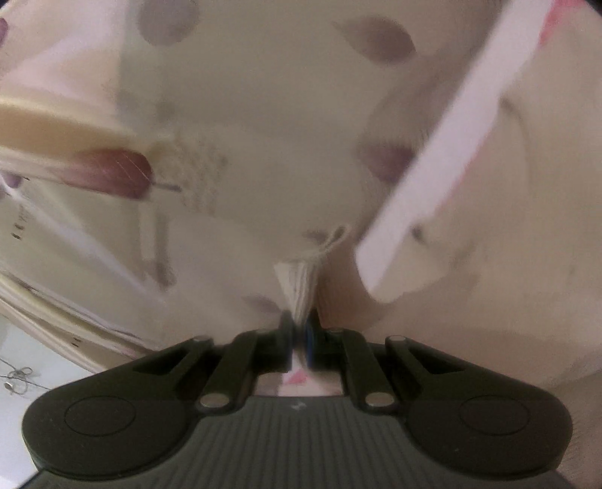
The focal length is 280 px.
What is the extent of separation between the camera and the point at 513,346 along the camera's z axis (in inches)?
4.61

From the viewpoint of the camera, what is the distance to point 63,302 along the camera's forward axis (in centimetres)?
53.4

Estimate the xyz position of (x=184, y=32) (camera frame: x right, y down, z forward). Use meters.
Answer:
(-0.121, -0.232, 0.205)

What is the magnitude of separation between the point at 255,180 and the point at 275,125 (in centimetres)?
7.4

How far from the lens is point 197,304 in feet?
1.855

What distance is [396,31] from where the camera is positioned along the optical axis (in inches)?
7.88

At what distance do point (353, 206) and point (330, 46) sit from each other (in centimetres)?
20.5

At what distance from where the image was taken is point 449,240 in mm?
201

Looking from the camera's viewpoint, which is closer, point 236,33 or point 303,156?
point 236,33

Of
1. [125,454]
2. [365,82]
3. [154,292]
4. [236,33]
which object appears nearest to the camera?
[125,454]

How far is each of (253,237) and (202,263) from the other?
129 mm

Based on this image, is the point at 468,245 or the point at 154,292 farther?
the point at 154,292

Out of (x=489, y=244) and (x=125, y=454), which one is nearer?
(x=125, y=454)

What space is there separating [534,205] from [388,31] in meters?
0.215

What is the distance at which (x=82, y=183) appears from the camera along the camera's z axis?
0.896ft

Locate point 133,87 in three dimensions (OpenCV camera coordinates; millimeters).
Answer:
(-199, -199, 245)

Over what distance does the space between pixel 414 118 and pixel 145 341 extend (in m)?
0.715

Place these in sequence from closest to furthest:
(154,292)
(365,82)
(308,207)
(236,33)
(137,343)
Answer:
(236,33), (365,82), (308,207), (154,292), (137,343)

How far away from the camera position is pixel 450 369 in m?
0.067

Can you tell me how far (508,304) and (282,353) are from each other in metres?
0.135

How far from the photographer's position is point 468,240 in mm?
180

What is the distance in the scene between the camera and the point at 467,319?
0.161 metres

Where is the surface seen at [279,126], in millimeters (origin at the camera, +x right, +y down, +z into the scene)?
(-23, -145, 292)
